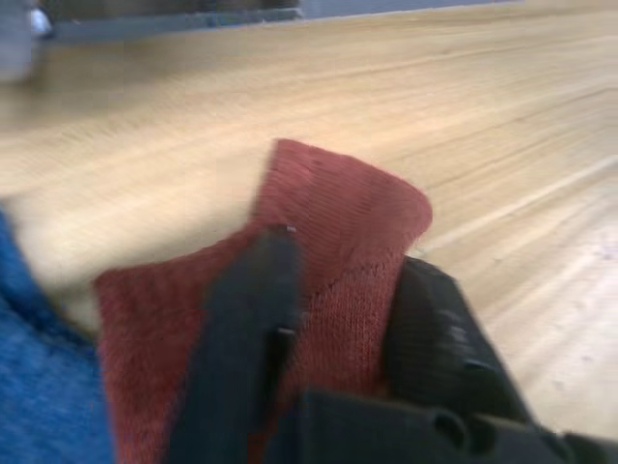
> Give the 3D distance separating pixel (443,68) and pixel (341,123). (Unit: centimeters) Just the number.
8
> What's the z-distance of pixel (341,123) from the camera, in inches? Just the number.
7
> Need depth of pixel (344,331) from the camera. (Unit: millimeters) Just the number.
89
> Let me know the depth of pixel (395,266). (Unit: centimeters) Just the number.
10
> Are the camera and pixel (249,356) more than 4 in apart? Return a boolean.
False
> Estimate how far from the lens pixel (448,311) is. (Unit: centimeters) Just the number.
8
